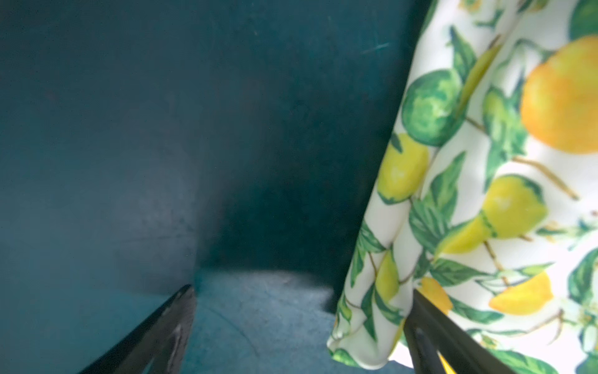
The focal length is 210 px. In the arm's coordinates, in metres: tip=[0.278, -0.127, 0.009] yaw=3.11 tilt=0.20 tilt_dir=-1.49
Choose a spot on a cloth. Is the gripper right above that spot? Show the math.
Cloth: at (478, 231)
Where the gripper would land: (293, 290)
Error right in the picture ≈ 0.066 m
Error up in the picture ≈ 0.038 m
Picture right, in the arm's axes = (cos(yaw), sin(yaw)) = (cos(3.11), sin(3.11)) = (-1.000, 0.032)
Picture up, in the arm's axes = (-sin(yaw), cos(yaw)) = (-0.032, -1.000)
Move = error right · picture right + error up · picture up = 0.066 · (-1.000, 0.032) + 0.038 · (-0.032, -1.000) = (-0.067, -0.036) m
Goal = tip + move = (0.278, -0.127) + (-0.067, -0.036) = (0.211, -0.163) m
Distance to move = √((-0.067)² + (-0.036)²) = 0.076 m
Lined up (within 0.02 m)? 0.076 ≥ 0.02, so no
